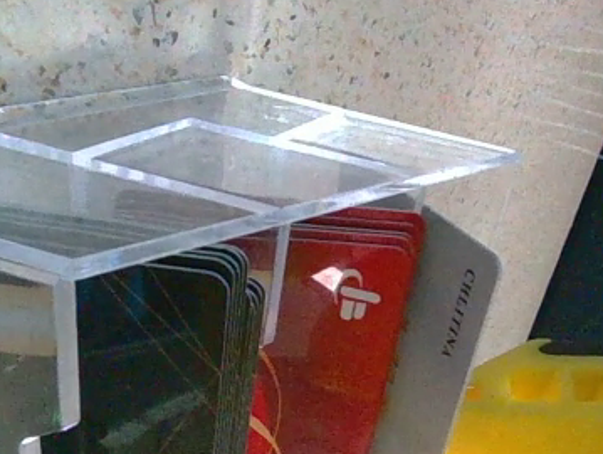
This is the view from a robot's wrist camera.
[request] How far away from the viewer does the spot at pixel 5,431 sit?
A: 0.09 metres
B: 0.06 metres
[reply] A
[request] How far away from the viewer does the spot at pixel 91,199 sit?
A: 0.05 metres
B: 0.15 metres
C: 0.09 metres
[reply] C
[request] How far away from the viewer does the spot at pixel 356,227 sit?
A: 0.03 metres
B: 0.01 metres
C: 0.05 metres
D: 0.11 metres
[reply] D
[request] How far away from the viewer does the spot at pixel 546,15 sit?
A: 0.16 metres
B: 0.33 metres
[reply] B
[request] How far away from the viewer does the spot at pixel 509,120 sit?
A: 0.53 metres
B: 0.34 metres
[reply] B
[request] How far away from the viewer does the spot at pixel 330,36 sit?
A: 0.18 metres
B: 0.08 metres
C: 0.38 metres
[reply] A
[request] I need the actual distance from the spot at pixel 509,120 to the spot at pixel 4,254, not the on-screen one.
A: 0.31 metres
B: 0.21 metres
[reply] A
